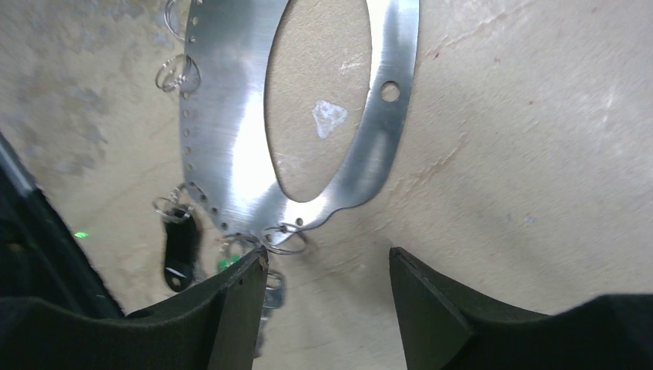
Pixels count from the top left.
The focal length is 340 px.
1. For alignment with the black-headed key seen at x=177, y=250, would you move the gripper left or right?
The black-headed key seen at x=177, y=250? left.
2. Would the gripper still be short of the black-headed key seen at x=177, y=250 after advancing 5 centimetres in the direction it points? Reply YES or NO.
NO
